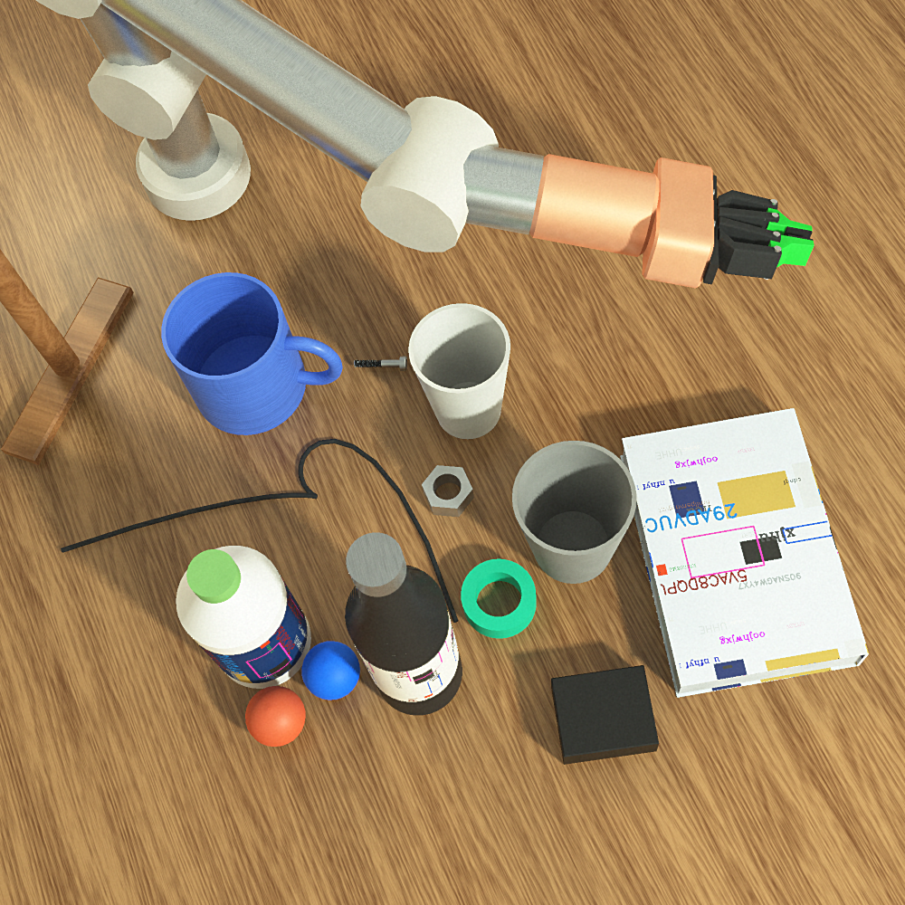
which is nearer, the mug at (233, 340) or the bottle at (243, 615) bottle
Has point (188, 82) got more than 1600 mm of space between it and the camera? No.
closer to camera: point (721, 176) or point (248, 564)? point (248, 564)
In terms of distance from the camera, does point (461, 817) exceed point (154, 242)? No.
what is distance between point (461, 817) and the mug at (233, 340)
Report lengths in millimeters. Number only. 403
What's the camera's distance to point (322, 534), in millimeters? Number only. 920
